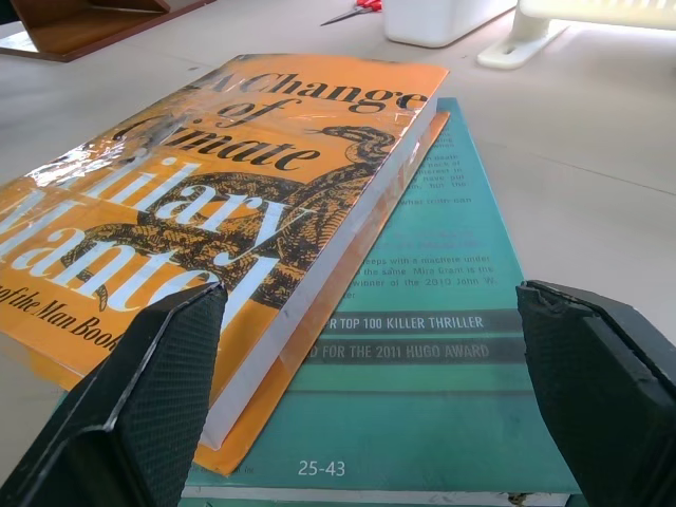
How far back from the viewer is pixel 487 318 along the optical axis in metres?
0.14

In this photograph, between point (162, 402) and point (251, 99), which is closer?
point (162, 402)

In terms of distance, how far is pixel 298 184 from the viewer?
168mm

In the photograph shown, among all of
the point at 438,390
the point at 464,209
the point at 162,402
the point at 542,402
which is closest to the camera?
the point at 162,402

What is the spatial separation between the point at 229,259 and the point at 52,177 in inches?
4.82

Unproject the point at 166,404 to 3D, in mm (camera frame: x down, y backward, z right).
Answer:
(25, -68, -27)

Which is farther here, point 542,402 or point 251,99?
point 251,99

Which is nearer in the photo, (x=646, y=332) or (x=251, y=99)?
(x=646, y=332)

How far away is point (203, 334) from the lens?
8.7cm

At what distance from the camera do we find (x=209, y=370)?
89mm

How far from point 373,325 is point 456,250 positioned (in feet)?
0.16

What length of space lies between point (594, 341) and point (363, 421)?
63 millimetres

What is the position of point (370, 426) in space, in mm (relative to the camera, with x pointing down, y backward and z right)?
(47, -111, 10)

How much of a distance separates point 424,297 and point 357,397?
4.5 cm

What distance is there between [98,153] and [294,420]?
0.18m

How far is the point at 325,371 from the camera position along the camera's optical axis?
0.419 feet

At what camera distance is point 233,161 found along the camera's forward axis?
189mm

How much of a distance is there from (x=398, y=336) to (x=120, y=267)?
0.319 feet

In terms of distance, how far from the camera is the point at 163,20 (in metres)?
0.55

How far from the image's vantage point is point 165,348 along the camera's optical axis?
0.227ft

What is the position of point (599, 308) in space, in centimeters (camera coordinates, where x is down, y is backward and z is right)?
(1.0, -7.5, 4.8)

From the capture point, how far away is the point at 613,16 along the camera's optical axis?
0.27 metres

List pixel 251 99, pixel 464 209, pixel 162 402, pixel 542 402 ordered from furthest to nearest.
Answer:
pixel 251 99 > pixel 464 209 > pixel 542 402 > pixel 162 402
